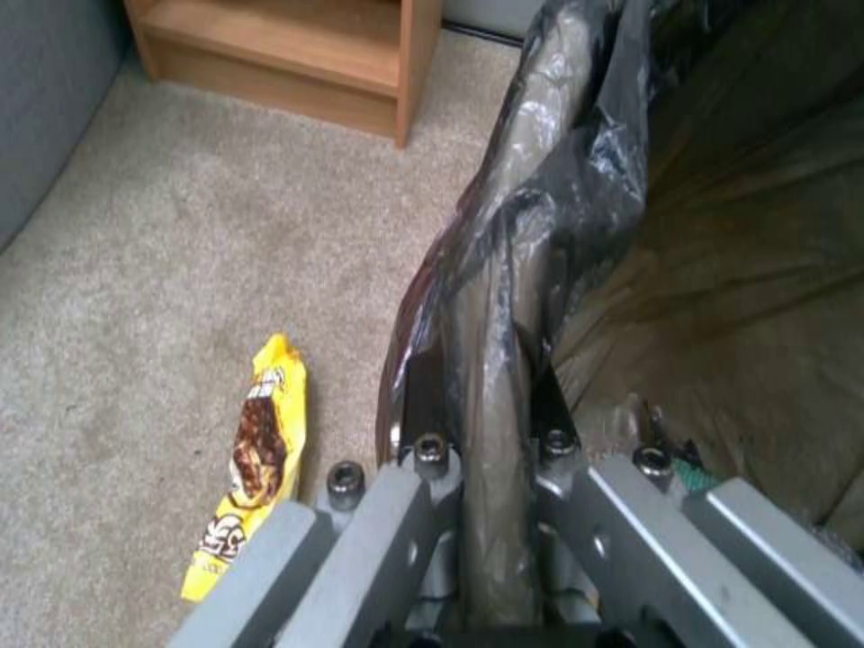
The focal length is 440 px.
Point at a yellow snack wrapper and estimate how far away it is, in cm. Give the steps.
Location: (253, 469)
Endpoints: (228, 465), (297, 488)
Size in pixels = sqrt((297 - 228)^2 + (488 - 465)^2) = 73 px
Real size: about 5.7 cm
Depth = focal length * real size / size in pixels = 440 * 5.7 / 73 = 34.4 cm
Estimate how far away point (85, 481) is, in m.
0.38
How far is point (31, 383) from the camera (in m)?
0.41
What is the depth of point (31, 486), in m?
0.37
